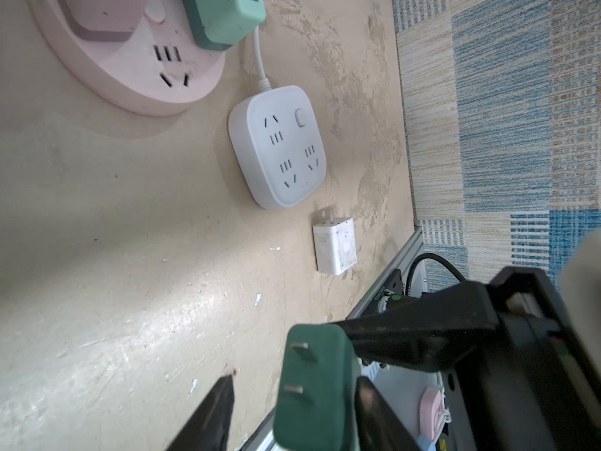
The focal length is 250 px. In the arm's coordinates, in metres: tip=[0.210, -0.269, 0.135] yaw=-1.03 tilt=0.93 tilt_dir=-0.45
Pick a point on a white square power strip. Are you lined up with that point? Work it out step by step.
White square power strip: at (275, 136)
Where the gripper would land if lowered vertically: (158, 295)
Gap right in the picture ≈ 0.088 m
Gap up in the picture ≈ 0.117 m
Picture right, in the arm's axes = (cos(yaw), sin(yaw)) = (cos(-1.03), sin(-1.03)) = (0.515, -0.857)
Picture up, in the arm's axes = (-sin(yaw), cos(yaw)) = (0.857, 0.515)
Move = gap right × picture right + gap up × picture up = 0.088 × (0.515, -0.857) + 0.117 × (0.857, 0.515) = (0.146, -0.015) m
Target = tip + move = (0.210, -0.269) + (0.146, -0.015) = (0.356, -0.284) m
Distance to move = √(0.146² + (-0.015)²) = 0.147 m
Lined up (within 0.02 m)? 0.147 ≥ 0.02, so no
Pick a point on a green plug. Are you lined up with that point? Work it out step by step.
Green plug: at (315, 421)
Where the gripper would land if lowered vertically: (158, 295)
Gap right in the picture ≈ -0.001 m
Gap up in the picture ≈ -0.015 m
Picture right, in the arm's axes = (cos(yaw), sin(yaw)) = (cos(-1.03), sin(-1.03)) = (0.515, -0.857)
Picture up, in the arm's axes = (-sin(yaw), cos(yaw)) = (0.857, 0.515)
Move = gap right × picture right + gap up × picture up = -0.001 × (0.515, -0.857) + (-0.015) × (0.857, 0.515) = (-0.013, -0.007) m
Target = tip + move = (0.210, -0.269) + (-0.013, -0.007) = (0.197, -0.276) m
Distance to move = √((-0.013)² + (-0.007)²) = 0.015 m
Lined up (within 0.02 m)? 0.015 < 0.02, so yes
